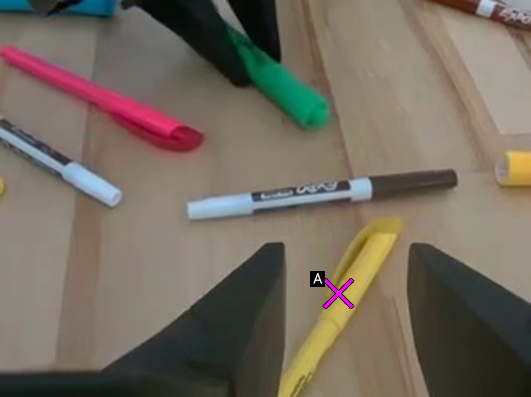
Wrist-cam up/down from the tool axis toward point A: down
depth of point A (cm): 22.3
